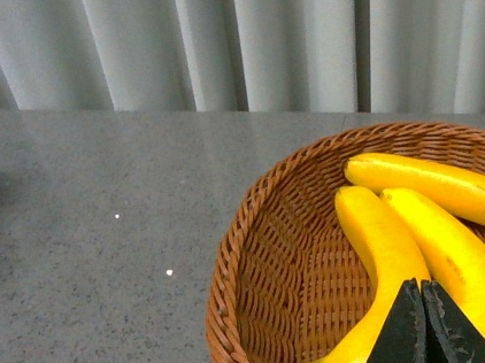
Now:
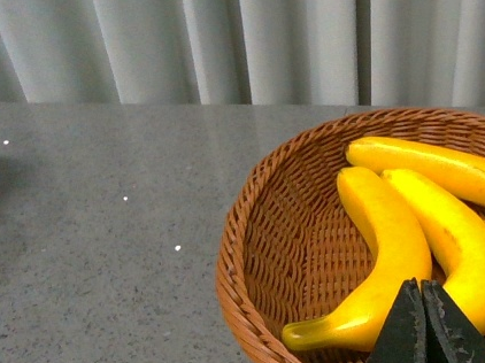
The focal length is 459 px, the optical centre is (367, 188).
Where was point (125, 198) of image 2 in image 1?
[117, 215]
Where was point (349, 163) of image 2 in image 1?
[348, 181]
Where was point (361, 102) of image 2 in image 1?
[360, 109]
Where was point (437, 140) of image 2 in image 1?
[438, 155]
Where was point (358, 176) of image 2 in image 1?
[356, 197]
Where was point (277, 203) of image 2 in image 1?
[273, 227]
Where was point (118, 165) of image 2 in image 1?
[111, 179]
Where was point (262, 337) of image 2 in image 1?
out of view
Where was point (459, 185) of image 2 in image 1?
[461, 205]
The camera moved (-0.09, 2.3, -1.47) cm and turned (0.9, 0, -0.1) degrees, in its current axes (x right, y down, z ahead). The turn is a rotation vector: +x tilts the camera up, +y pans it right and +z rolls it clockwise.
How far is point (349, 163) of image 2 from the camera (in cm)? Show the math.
In image 1: (348, 181)
Lens distortion: small
With the camera's turn undone = (348, 181) rotated by (-0.9, 0, 0.1) degrees = (348, 188)
Shift in y = 188 − 163 = 25 px
Pixels from centre = 188 − 188 = 0 px
Depth = (focal length × move down − pixels from centre × move ahead) / shift = (459 × 2.3 − 0 × (-1.47)) / 25 = (1055.7 − 0) / 25 = 1055.7 / 25 = 42.2 cm
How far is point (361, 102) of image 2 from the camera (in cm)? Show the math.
In image 1: (360, 109)
Lens distortion: small
With the camera's turn undone = (360, 109) rotated by (-0.9, 0, 0.1) degrees = (360, 116)
Shift in y = 116 − 102 = 14 px
Pixels from centre = 116 − 188 = -72 px
Depth = (focal length × move down − pixels from centre × move ahead) / shift = (459 × 2.3 − (-72) × (-1.47)) / 14 = (1055.7 − 105.84) / 14 = 949.86 / 14 = 67.8 cm
